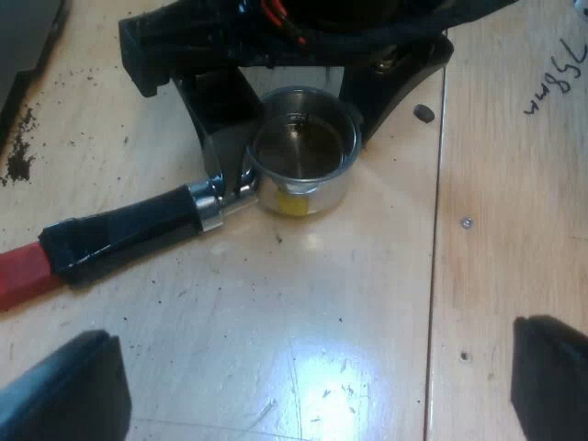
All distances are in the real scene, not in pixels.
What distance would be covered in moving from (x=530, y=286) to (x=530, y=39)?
0.163m

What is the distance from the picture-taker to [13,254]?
258mm

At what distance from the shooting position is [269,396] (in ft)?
0.859

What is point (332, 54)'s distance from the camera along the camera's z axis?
0.191m

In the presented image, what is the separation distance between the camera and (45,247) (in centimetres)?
25.9

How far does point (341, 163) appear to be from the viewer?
0.889 ft

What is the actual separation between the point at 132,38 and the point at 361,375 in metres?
0.176

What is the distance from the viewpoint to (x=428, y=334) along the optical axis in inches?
10.80

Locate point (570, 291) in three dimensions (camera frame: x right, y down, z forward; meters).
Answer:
(0.136, 0.029, 0.285)

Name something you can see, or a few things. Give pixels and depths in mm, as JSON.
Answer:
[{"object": "pale wooden desk", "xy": [367, 303], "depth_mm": 280}, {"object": "dark handle", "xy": [129, 230], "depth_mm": 266}, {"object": "metal portafilter", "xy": [207, 207], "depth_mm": 275}]

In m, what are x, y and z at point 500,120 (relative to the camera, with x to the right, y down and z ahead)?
(0.115, -0.066, 0.326)

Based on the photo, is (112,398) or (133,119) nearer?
(112,398)

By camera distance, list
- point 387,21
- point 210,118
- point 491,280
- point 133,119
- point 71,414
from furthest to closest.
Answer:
point 133,119, point 491,280, point 210,118, point 387,21, point 71,414

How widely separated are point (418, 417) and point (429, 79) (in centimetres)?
19.5

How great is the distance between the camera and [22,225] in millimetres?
294

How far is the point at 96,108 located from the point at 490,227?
23.1 centimetres

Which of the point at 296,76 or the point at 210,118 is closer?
the point at 210,118

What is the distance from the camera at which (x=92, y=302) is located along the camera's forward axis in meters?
0.278
